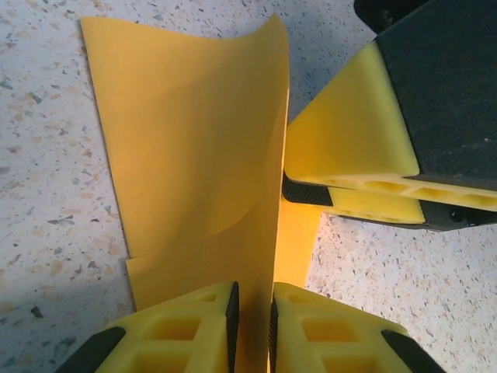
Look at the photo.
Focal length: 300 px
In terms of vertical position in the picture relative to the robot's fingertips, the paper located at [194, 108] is further up.
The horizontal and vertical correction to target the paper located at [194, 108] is 2.6 centimeters left and 4.3 centimeters up.
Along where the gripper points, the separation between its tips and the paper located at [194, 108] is 6.5 centimeters.
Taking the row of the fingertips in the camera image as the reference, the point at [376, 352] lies below it.
